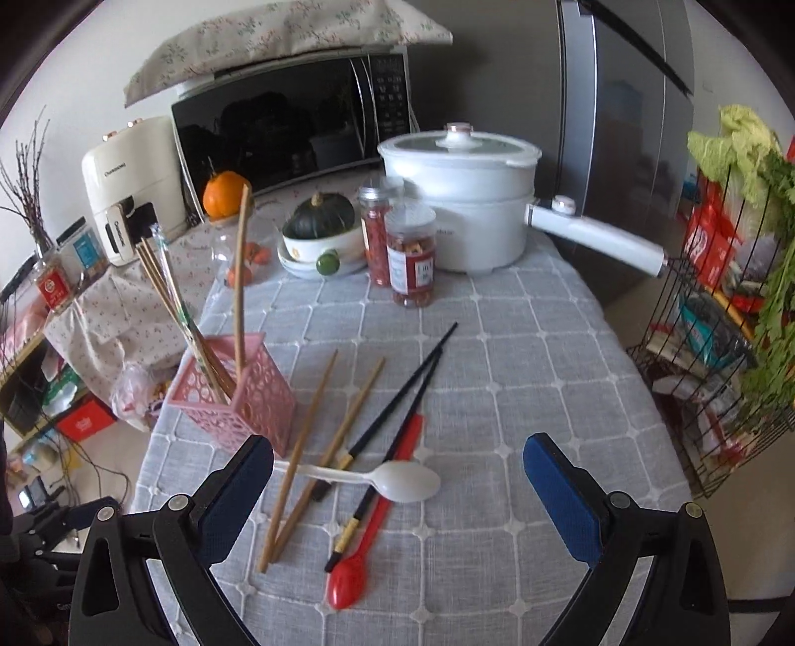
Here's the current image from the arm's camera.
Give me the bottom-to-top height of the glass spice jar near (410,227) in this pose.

Approximately 11.7 centimetres.

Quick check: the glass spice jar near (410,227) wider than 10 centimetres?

Nope.

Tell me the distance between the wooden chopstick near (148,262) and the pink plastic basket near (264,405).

Approximately 16.9 centimetres.

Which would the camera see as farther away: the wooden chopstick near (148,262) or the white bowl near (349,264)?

The white bowl.

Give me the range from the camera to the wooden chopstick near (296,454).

Approximately 24.7 centimetres.

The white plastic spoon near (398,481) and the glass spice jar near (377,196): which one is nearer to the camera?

The white plastic spoon.

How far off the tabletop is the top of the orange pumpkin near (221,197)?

Approximately 19.1 centimetres.

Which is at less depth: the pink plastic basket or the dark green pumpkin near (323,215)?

The pink plastic basket.

